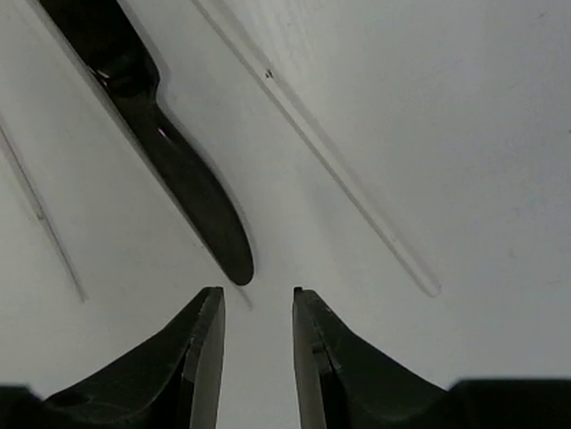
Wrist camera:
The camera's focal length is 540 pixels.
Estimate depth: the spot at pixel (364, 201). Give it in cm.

About 22.9 centimeters

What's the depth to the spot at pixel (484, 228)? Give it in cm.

About 25.2 centimeters

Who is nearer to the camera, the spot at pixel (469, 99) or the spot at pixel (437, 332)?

The spot at pixel (469, 99)

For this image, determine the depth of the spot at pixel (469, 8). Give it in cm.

About 18.6 centimeters

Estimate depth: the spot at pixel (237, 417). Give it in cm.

About 31.3 centimeters

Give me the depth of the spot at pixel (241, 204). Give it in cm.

About 21.9 centimeters

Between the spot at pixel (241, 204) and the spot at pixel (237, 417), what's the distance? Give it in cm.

About 15.5 centimeters

